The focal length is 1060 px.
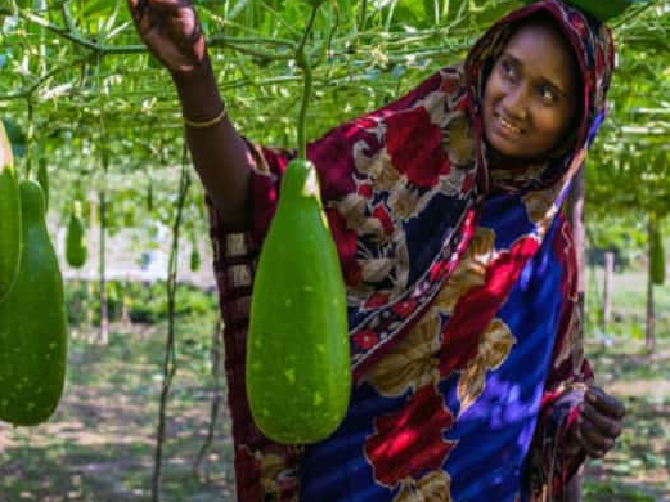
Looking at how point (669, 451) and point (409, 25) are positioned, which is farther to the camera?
point (669, 451)

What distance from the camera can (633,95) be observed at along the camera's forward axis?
10.3 ft

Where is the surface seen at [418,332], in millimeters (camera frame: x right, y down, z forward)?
(141, 137, 1789)

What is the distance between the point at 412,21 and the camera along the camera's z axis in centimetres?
238

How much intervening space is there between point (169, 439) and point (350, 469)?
532 cm

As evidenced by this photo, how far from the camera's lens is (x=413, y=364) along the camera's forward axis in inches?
70.9

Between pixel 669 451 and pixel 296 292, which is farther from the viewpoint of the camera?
pixel 669 451

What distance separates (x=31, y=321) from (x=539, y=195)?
0.95 metres

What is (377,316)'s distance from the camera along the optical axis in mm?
1725

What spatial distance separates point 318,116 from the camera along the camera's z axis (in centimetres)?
395

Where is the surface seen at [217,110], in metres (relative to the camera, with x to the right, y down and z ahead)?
(-0.14, -0.17, 1.28)

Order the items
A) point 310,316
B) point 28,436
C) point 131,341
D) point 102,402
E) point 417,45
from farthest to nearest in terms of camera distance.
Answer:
point 131,341, point 102,402, point 28,436, point 417,45, point 310,316

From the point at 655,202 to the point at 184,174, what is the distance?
5351 millimetres

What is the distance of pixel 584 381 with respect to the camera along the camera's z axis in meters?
2.07

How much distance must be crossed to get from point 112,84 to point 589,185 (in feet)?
18.5

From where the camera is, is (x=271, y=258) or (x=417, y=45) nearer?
(x=271, y=258)

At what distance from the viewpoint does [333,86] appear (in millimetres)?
2667

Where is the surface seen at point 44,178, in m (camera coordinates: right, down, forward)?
(-0.52, -0.13, 1.88)

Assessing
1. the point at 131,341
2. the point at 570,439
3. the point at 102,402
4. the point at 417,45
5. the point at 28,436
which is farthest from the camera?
the point at 131,341

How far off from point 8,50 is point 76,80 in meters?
0.17

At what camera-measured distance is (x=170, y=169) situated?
26.1 feet

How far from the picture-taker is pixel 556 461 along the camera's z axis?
6.42 ft

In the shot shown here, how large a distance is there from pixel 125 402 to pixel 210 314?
21.8 feet
